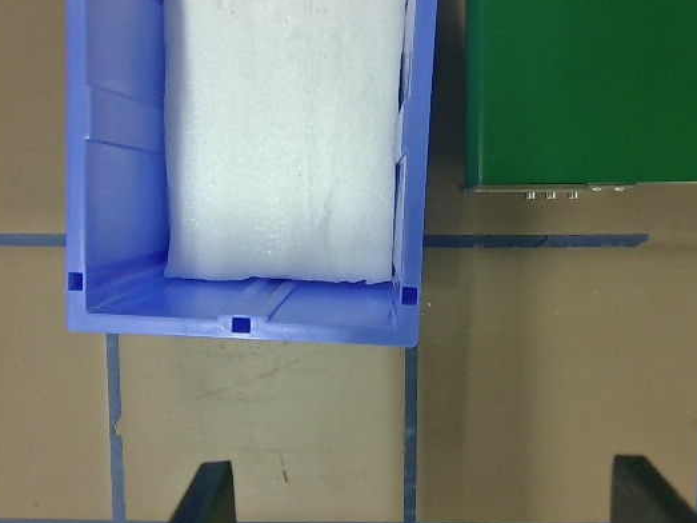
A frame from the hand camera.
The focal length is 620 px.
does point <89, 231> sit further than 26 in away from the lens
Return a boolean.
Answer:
false
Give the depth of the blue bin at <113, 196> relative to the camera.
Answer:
The z-distance from the camera to the blue bin at <113, 196> is 15 in.
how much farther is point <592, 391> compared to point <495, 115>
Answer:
Compared with point <495, 115>, point <592, 391> is farther from the lens by 4 in.
